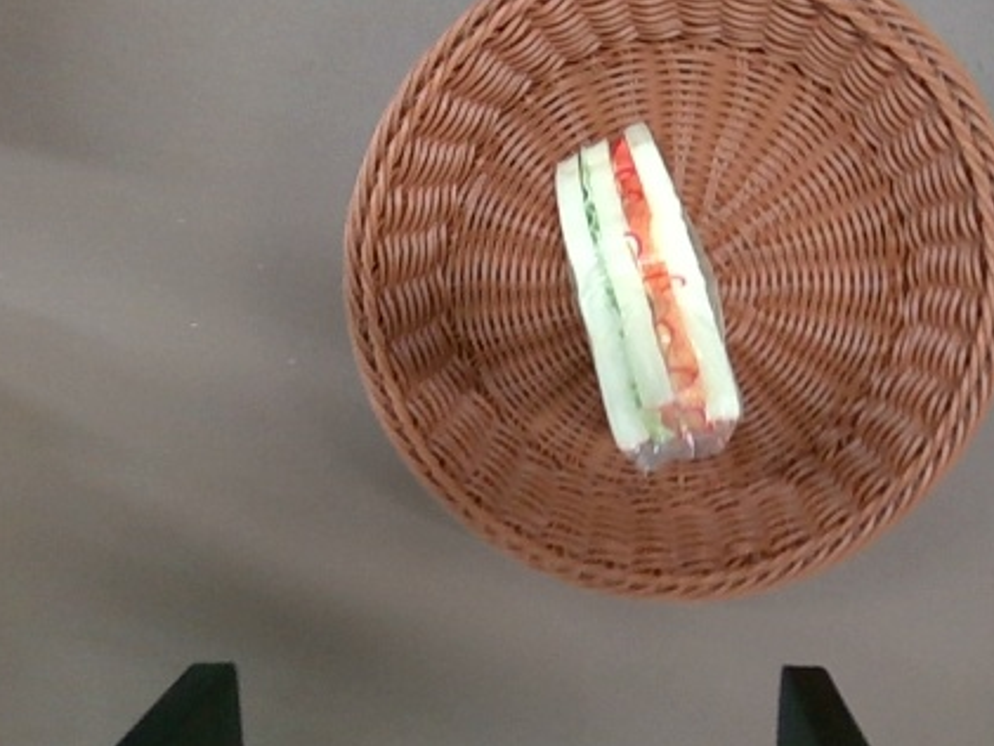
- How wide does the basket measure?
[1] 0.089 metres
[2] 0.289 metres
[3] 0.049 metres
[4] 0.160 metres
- [2]
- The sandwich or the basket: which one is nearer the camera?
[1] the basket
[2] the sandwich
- [2]
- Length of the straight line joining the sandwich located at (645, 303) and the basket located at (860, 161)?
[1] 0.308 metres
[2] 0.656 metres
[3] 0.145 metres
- [3]
